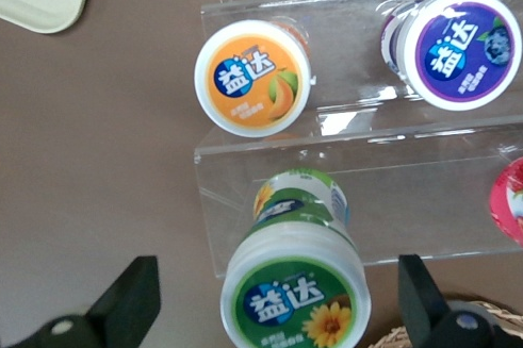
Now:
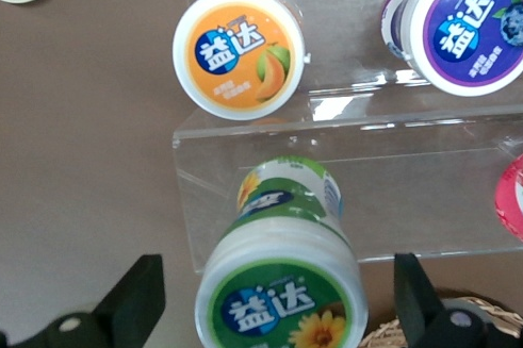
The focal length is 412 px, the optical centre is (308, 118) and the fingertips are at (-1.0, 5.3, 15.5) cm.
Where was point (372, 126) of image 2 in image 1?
[375, 139]
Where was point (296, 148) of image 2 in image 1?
[306, 161]
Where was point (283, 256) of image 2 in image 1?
[296, 255]
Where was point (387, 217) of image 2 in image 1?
[390, 222]
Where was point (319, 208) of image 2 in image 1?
[327, 214]
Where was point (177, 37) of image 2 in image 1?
[198, 65]
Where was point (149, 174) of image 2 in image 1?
[169, 187]
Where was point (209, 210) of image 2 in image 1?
[227, 219]
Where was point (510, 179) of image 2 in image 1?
[502, 184]
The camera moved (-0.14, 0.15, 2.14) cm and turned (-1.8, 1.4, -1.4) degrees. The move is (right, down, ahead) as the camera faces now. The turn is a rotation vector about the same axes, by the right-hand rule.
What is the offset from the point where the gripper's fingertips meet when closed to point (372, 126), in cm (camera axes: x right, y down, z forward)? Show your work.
Same point in image 1: (375, 139)
Lens distortion: small, but the parallax is too slight for a reliable depth
Estimated depth ≈ 19.9 cm
Right of the camera = (x - centre x) * depth / focal length = (372 - 308) * 19.9 / 412 = 3.1 cm
Down from the camera = (y - centre y) * depth / focal length = (126 - 118) * 19.9 / 412 = 0.4 cm
From the fingertips = (right, down, depth) - fingertips = (3.1, 0.4, 19.9) - (-1.0, 5.3, 15.5) = (4.1, -4.9, 4.4) cm
Would closing now pinch that exact spot? no
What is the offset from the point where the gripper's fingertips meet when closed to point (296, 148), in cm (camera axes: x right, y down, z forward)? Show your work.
Same point in image 1: (306, 161)
Lens distortion: small
With the camera's turn undone = (306, 161) rotated by (1.8, -1.4, 1.4) degrees = (295, 148)
Parallax in x = 295 - 296 = -1 px, too small to triangulate
Estimated depth ≈ 20.0 cm
Right of the camera = (x - centre x) * depth / focal length = (296 - 308) * 20.0 / 412 = -0.6 cm
Down from the camera = (y - centre y) * depth / focal length = (148 - 118) * 20.0 / 412 = 1.5 cm
From the fingertips = (right, down, depth) - fingertips = (-0.6, 1.5, 20.0) - (-1.0, 5.3, 15.5) = (0.4, -3.8, 4.5) cm
Would closing now pinch that exact spot? no
